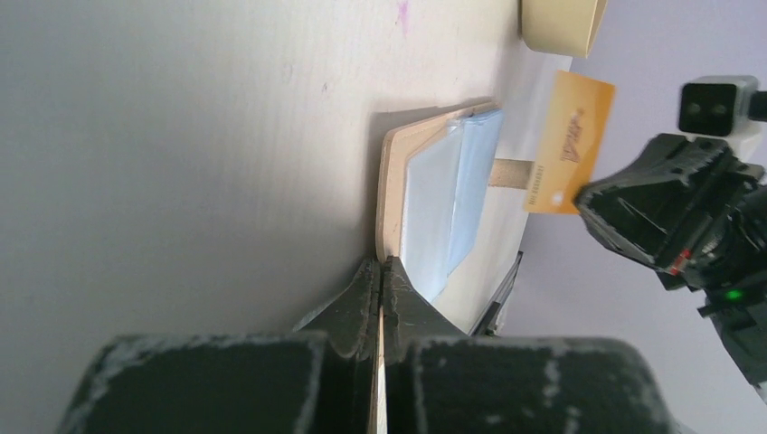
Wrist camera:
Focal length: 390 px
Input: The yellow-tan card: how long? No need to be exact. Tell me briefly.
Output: around 0.09 m
